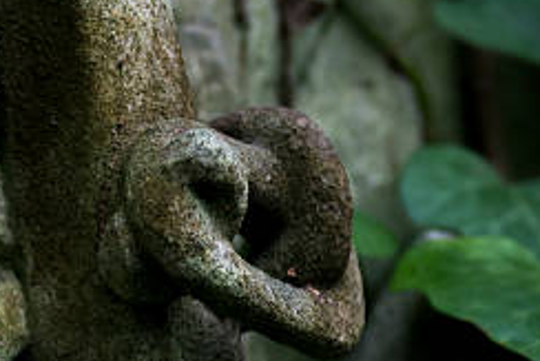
> Can you estimate how wide the carved rope knot at (242, 227) actually is?
63 millimeters.
> ok so the ivy leaf at (507, 207) and the carved rope knot at (242, 227), which one is further away from the camera in this shot
The ivy leaf.
